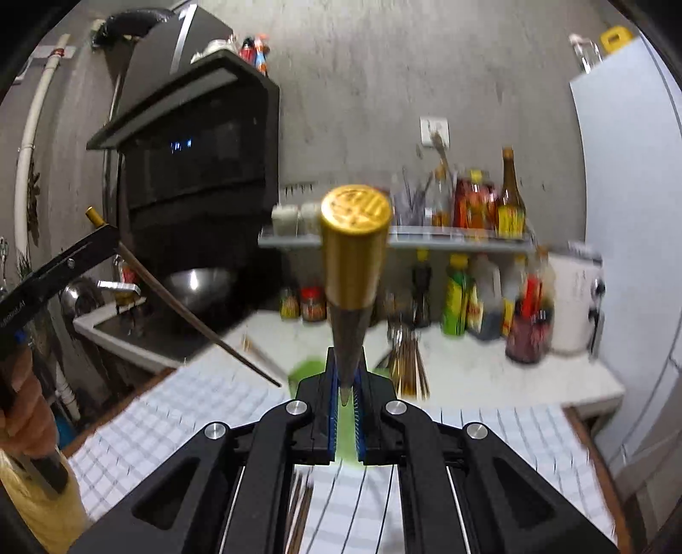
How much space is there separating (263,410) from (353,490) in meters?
0.241

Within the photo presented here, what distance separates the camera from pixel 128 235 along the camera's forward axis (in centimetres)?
102.1

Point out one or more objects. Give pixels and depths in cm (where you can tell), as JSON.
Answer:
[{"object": "white checked cloth", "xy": [524, 434], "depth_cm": 33.5}, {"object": "green holder", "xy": [304, 371]}]

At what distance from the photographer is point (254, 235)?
859 mm

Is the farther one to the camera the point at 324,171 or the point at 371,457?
the point at 324,171

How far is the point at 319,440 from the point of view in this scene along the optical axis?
0.066m

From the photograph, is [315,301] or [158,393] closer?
[158,393]

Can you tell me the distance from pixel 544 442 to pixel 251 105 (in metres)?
1.172

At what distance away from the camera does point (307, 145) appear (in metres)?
0.756

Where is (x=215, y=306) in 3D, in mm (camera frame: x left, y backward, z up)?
(421, -780, -49)

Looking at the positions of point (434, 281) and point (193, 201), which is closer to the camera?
point (434, 281)

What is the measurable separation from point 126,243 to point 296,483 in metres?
1.448

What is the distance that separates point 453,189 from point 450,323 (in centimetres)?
38.9

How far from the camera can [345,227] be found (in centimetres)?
3.5

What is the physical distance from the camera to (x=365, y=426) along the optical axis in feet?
0.235

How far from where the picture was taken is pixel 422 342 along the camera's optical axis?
2.348 feet

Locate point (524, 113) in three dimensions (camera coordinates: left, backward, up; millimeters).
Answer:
(-583, -549, 574)

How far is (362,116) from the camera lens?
2.263ft
